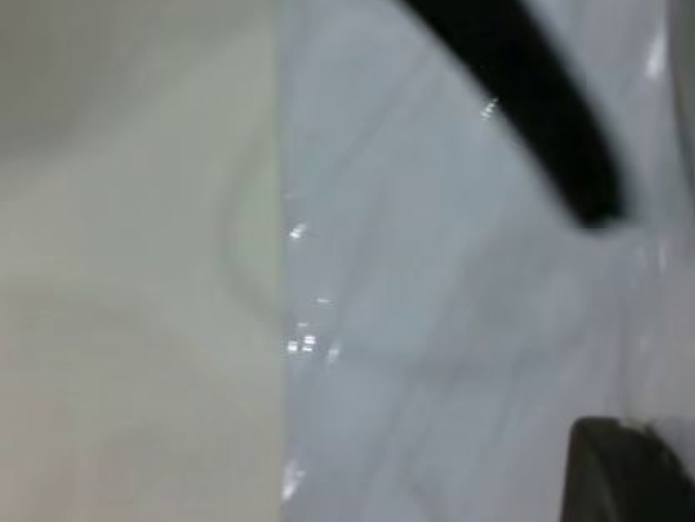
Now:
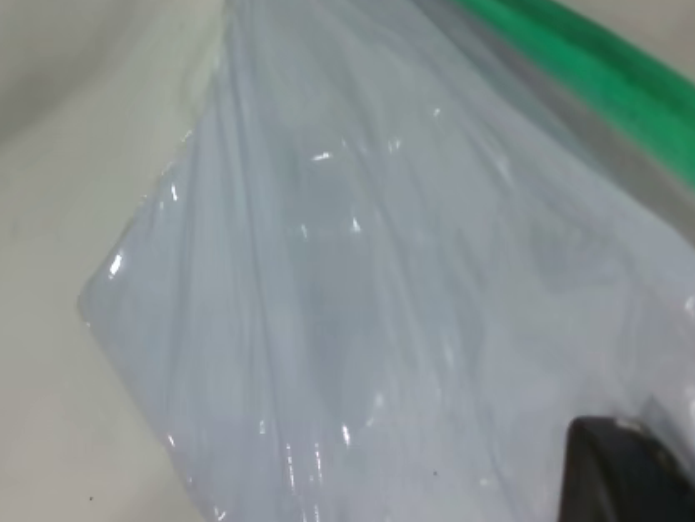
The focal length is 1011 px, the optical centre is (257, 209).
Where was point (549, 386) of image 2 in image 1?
out of view
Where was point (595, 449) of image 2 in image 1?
on the gripper
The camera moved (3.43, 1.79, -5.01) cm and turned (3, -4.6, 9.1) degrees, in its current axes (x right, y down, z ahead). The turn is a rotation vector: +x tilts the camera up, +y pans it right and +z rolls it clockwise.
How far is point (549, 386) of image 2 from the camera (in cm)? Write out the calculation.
Same point in image 1: out of view, so can't triangulate
Depth by eye ≈ 27.2 cm
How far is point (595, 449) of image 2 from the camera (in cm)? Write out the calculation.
Same point in image 1: it moves with the camera, so can't triangulate
Depth by eye ≈ 11.2 cm
